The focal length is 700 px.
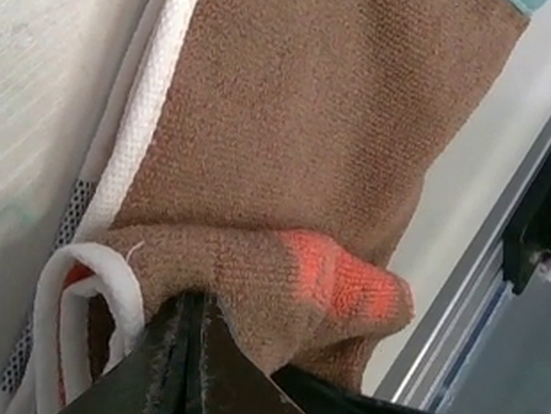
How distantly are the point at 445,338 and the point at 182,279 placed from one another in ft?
0.92

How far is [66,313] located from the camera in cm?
12.7

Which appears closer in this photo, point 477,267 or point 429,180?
point 429,180

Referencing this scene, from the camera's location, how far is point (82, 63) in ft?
0.43

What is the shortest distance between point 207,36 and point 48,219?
0.05 meters

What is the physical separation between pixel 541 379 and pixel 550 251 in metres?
0.24

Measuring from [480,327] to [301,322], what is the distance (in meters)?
0.29

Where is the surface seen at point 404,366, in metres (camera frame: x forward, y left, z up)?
(0.353, -0.064, -0.080)

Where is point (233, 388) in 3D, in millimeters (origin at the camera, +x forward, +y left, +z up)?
(93, 6, -24)

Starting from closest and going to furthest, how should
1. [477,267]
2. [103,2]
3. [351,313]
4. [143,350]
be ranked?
[143,350] → [103,2] → [351,313] → [477,267]

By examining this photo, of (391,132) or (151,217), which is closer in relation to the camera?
(151,217)

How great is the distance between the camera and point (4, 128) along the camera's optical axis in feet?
0.40

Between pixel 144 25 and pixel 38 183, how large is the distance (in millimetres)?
38

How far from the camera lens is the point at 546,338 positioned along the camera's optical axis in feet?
2.09

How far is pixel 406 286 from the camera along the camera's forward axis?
0.697 feet

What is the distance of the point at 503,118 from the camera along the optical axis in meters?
0.36

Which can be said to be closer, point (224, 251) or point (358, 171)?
point (224, 251)

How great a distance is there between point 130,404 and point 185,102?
0.239ft

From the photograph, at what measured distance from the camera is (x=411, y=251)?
30.8 cm

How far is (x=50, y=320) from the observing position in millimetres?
130

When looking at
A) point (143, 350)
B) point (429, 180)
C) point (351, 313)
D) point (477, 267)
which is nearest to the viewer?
point (143, 350)

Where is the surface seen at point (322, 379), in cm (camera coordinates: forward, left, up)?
(20.1, -1.3, -4.9)

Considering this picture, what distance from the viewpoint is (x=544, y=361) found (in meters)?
0.67
